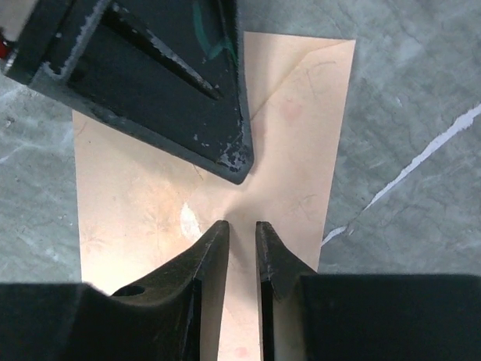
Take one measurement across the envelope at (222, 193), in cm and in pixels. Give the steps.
Physical size ≈ 11.3 cm
Endpoints: (75, 169), (326, 210)
Size in pixels = sqrt((326 - 75)^2 + (210 - 169)^2) = 254 px
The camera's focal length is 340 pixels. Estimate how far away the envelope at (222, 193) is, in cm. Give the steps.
Depth = focal length * physical size / size in pixels = 340 * 11.3 / 254 = 15.1 cm
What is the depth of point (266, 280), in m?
0.082
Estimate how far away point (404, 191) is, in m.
0.147
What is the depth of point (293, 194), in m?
0.148
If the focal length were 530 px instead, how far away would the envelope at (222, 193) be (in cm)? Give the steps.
Depth = focal length * physical size / size in pixels = 530 * 11.3 / 254 = 23.6 cm
